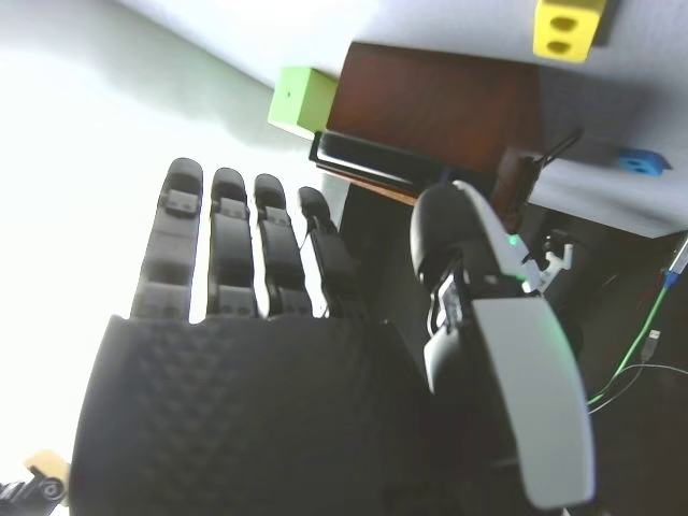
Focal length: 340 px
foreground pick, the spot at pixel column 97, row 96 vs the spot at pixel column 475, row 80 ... the spot at pixel column 475, row 80
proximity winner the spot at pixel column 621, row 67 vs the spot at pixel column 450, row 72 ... the spot at pixel column 621, row 67
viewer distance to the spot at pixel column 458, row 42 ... 188 millimeters
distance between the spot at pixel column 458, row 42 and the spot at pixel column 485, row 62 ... 21 millimeters
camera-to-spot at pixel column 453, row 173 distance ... 195 millimeters
